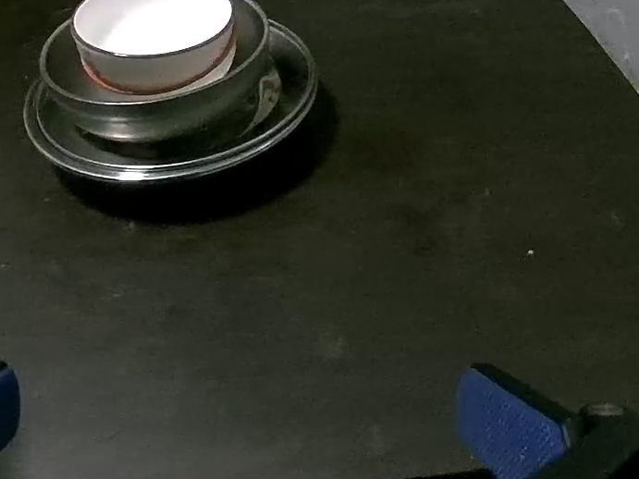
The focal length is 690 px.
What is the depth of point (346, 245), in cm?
31.3
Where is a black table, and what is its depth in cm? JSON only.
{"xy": [323, 300], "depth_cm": 29.1}
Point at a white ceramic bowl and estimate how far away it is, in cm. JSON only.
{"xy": [153, 43], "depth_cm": 33.0}
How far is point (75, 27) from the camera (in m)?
0.34
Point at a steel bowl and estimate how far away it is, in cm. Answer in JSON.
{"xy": [249, 75], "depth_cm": 33.9}
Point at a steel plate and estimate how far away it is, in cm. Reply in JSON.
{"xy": [165, 163], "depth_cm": 33.0}
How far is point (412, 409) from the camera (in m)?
0.25
